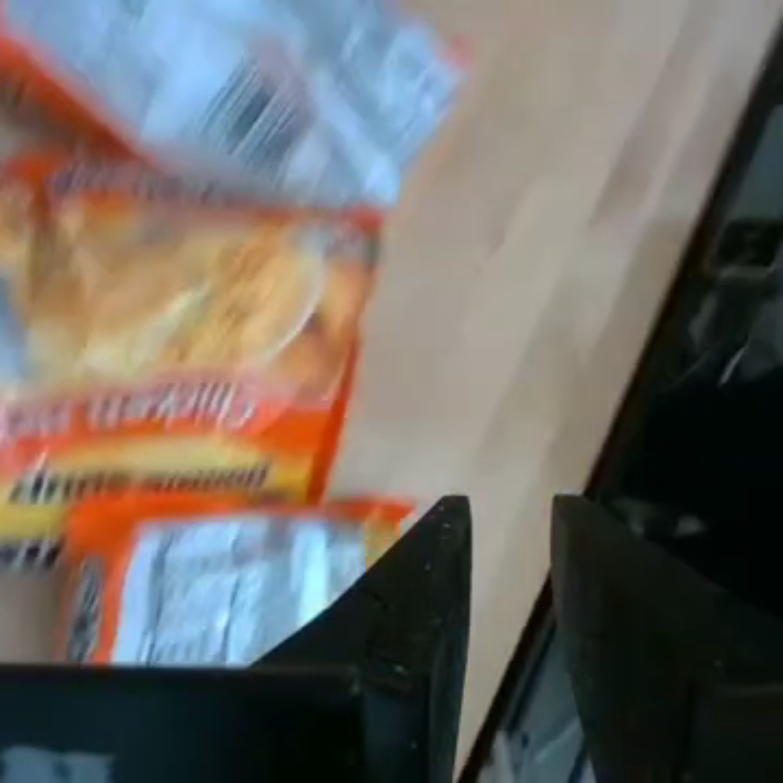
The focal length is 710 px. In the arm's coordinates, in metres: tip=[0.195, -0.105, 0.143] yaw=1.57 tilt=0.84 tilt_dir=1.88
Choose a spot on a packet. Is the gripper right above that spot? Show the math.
Packet: pixel (114, 355)
Where the gripper would land: (152, 431)
Error right in the picture: about -0.013 m
Error up in the picture: about 0.022 m
Picture right, in the arm's axes = (cos(yaw), sin(yaw)) = (cos(1.57), sin(1.57)) = (0.001, 1.000)
Picture up, in the arm's axes = (-sin(yaw), cos(yaw)) = (-1.000, 0.001)
Move = error right * picture right + error up * picture up = -0.013 * (0.001, 1.000) + 0.022 * (-1.000, 0.001) = (-0.022, -0.013) m
New position = tip + move = (0.195, -0.105) + (-0.022, -0.013) = (0.173, -0.118) m
Length of the move = sqrt((-0.022)^2 + (-0.013)^2) = 0.026 m
Lined up (within 0.02 m)? 0.026 >= 0.02, so no
